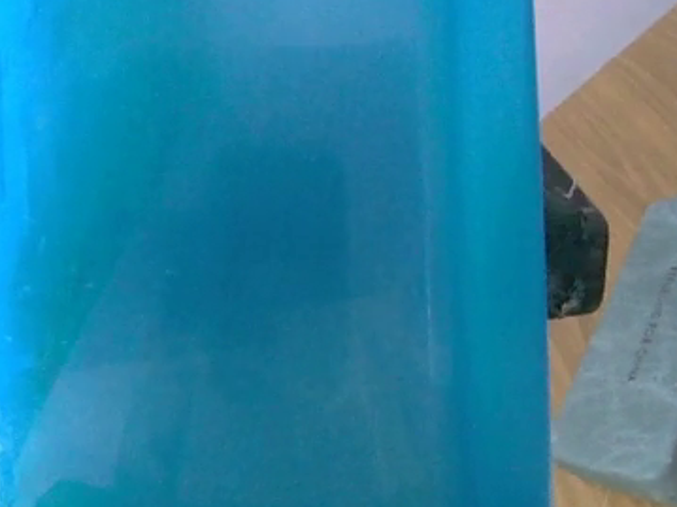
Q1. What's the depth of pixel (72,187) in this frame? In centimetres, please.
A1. approx. 5.7 centimeters

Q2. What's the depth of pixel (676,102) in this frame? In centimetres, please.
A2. approx. 52.3 centimeters

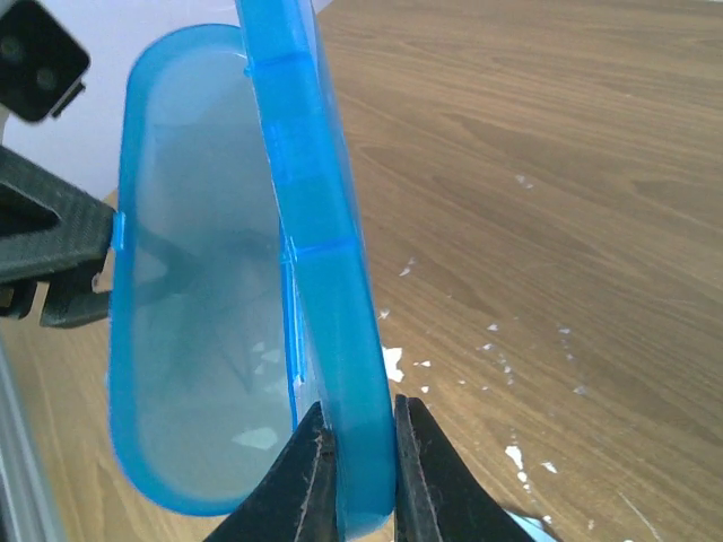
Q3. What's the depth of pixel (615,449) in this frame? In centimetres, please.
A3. approx. 24.1 centimeters

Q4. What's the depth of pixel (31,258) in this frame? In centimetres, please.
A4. approx. 12.8 centimeters

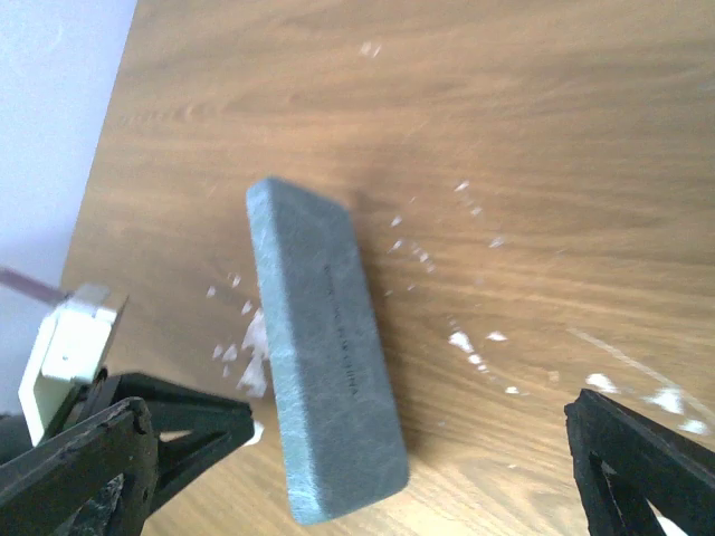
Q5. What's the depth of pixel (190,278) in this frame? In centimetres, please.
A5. approx. 39.5 centimeters

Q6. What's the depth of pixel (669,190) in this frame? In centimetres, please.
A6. approx. 18.5 centimeters

